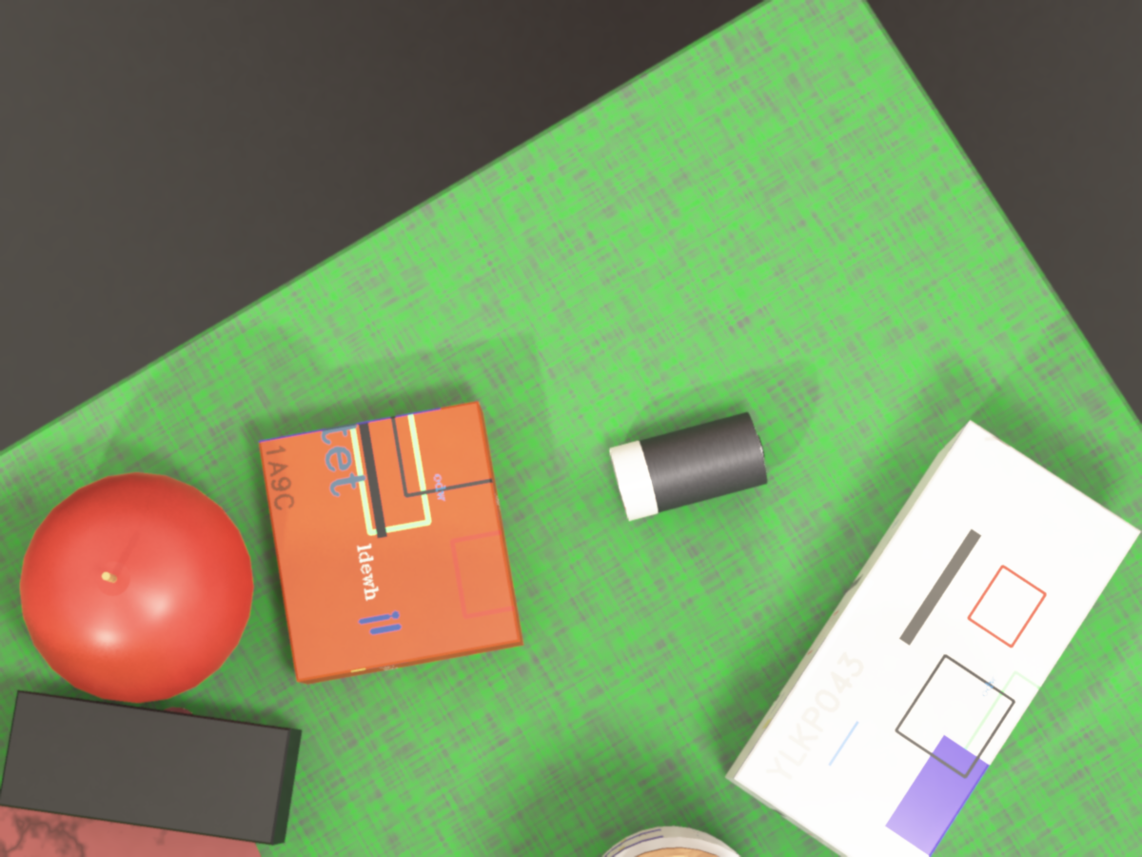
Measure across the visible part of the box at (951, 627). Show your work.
Physical span ≈ 13.6 cm
Edges: (814, 837), (1052, 474)
Apparent span = √((1052 - 814)² + (837 - 474)²) = 434 px
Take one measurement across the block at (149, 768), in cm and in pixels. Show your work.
Physical span ≈ 3.9 cm
Edges: (141, 825), (158, 709)
Apparent span = √((158 - 141)² + (825 - 709)²) = 117 px
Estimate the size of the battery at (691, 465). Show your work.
Physical span ≈ 5.1 cm
Edges: (617, 485), (762, 446)
Apparent span = √((762 - 617)² + (485 - 446)²) = 150 px
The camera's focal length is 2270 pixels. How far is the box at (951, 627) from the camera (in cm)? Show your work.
Depth = focal length × physical span / apparent span = 2270 × 13.6 / 434 = 71.1 cm
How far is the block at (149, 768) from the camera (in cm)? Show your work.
Depth = focal length × physical span / apparent span = 2270 × 3.9 / 117 = 75.7 cm
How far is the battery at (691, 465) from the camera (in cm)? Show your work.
Depth = focal length × physical span / apparent span = 2270 × 5.1 / 150 = 77.2 cm
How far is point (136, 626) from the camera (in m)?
0.727
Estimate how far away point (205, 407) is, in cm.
80.6
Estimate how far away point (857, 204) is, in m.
0.810
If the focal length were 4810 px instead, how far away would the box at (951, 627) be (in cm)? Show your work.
Depth = focal length × physical span / apparent span = 4810 × 13.6 / 434 = 150.7 cm
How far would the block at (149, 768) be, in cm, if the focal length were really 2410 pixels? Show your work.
Depth = focal length × physical span / apparent span = 2410 × 3.9 / 117 = 80.3 cm
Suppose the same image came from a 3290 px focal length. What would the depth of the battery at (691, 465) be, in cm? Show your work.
Depth = focal length × physical span / apparent span = 3290 × 5.1 / 150 = 111.9 cm
